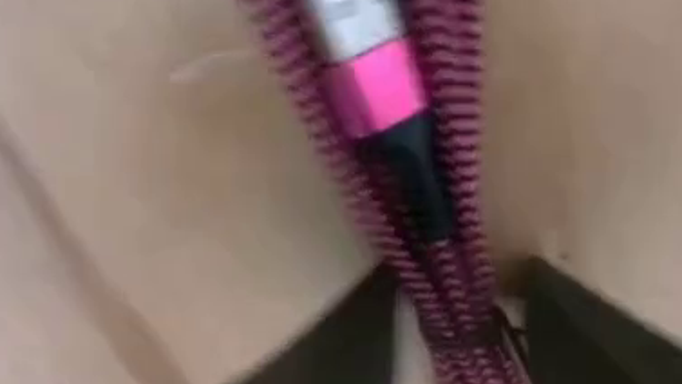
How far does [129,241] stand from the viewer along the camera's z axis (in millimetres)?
99

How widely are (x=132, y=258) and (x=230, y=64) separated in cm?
3.8

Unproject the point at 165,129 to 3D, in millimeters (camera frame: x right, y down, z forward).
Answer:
(-25, -9, 88)

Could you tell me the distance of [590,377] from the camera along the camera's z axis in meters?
0.070

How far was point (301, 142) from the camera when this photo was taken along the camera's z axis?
8.7 centimetres

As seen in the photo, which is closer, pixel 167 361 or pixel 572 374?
pixel 572 374

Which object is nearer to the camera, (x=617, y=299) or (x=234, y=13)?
(x=234, y=13)

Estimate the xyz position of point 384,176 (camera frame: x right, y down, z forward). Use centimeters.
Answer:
(0.6, -0.2, 8.4)

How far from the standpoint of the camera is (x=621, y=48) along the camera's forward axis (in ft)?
0.266

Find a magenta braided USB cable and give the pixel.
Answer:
(378, 91)

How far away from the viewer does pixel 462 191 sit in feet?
0.277

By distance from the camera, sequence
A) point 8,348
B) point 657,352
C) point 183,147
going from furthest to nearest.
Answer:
point 8,348, point 183,147, point 657,352

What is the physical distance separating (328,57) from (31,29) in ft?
0.137

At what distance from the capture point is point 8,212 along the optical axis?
97 mm

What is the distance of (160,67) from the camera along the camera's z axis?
0.274 ft

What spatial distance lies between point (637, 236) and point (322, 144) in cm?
5.5

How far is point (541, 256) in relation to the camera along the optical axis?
0.096 m
